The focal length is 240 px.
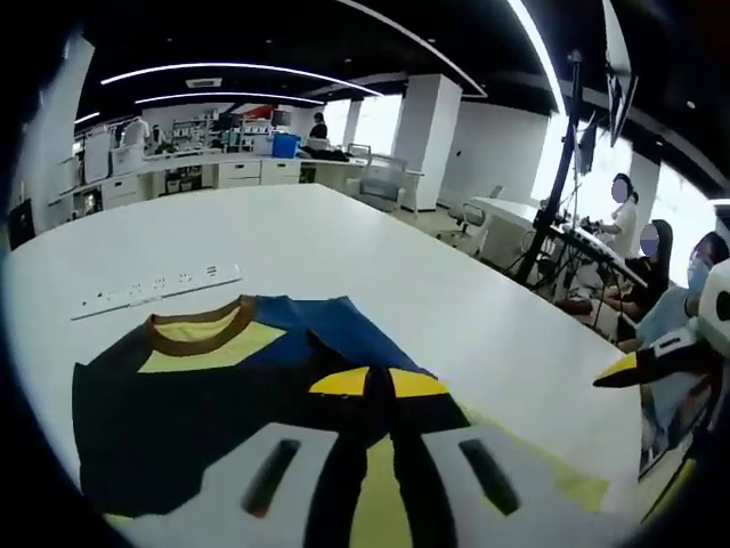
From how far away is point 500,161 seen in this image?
3998 mm

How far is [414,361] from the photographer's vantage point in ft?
0.729

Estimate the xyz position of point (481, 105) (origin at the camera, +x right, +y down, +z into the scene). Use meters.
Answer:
(2.247, -3.440, 3.902)

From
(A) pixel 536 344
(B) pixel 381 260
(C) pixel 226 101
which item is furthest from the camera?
(C) pixel 226 101

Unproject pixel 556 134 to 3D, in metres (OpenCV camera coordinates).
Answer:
(3.369, -2.500, 3.032)

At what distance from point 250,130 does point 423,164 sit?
4.139m

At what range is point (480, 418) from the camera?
0.165 meters

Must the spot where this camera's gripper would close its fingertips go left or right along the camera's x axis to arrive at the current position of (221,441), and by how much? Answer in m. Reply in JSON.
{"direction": "left", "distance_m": 0.102}

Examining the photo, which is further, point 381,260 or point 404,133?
point 404,133

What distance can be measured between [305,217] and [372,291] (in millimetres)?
310

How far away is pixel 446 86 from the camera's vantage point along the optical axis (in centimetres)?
331.5

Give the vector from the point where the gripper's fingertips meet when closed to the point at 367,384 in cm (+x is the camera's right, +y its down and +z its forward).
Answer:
(-0.1, -0.2, -3.1)

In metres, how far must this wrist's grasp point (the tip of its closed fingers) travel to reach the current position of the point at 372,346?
0.091

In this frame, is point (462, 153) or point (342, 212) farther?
point (462, 153)

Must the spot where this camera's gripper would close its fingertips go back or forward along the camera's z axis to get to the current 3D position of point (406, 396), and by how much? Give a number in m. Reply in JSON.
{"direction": "back", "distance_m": 0.040}

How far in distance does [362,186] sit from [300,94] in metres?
5.200

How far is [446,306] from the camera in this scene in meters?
0.319

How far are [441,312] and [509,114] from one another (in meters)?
5.217

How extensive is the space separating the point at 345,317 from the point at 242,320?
0.109m

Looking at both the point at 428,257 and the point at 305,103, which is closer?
the point at 428,257

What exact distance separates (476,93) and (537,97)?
1362 mm

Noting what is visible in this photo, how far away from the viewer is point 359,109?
5421 millimetres

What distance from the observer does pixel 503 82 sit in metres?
2.851

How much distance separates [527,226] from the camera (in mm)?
1527

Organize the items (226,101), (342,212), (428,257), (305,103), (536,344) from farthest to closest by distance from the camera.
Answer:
(305,103) > (226,101) > (342,212) > (428,257) > (536,344)

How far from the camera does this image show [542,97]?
2.674 meters

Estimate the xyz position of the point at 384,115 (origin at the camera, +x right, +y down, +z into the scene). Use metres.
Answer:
(0.212, -3.604, 4.914)
